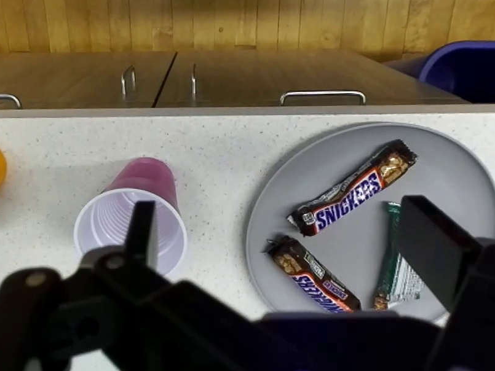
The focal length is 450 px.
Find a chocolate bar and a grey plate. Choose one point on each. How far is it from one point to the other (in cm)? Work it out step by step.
Chocolate bar: at (390, 162), depth ~ 43.2 cm
Grey plate: at (447, 175), depth ~ 45.9 cm
Gap across the image ~ 7.2 cm
Depth gap = 45.9 - 43.2 = 2.7 cm
Distance = sqrt(gap across the image**2 + depth gap**2) = sqrt(7.2**2 + 2.7**2) = 7.7 cm
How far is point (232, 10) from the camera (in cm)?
123.5
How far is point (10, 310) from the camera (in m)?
0.10
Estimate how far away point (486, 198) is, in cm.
46.2
